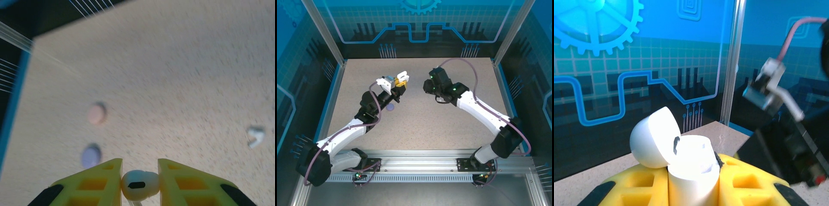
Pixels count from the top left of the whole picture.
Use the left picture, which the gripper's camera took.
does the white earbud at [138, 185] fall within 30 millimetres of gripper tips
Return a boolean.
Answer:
true
